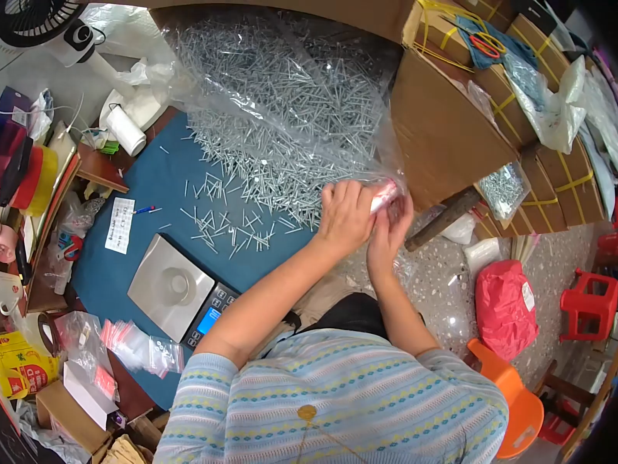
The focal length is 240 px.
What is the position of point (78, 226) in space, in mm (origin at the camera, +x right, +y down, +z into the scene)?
(-564, -13, 377)

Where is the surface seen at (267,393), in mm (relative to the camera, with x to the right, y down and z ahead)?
(-40, 170, 207)

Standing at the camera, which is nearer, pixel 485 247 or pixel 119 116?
pixel 119 116

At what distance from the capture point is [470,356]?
812mm

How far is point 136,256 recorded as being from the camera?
1.396 ft

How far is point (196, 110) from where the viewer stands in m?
0.397

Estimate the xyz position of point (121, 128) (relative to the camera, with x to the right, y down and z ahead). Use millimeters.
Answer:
(-437, -247, 391)

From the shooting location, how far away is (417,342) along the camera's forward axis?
1.179 feet

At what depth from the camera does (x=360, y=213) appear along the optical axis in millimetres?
330

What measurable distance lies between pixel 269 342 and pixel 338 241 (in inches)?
9.31

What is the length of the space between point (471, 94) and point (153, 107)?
0.792m

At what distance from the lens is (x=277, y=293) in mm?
314

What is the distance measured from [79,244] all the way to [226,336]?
0.516 metres

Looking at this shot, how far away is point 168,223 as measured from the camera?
1.400 feet

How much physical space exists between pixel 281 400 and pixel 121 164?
24.12 inches

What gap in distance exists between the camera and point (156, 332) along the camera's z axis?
400 mm

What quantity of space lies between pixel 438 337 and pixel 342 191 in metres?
0.919

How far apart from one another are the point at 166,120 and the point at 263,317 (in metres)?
0.497

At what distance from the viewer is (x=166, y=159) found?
438 mm
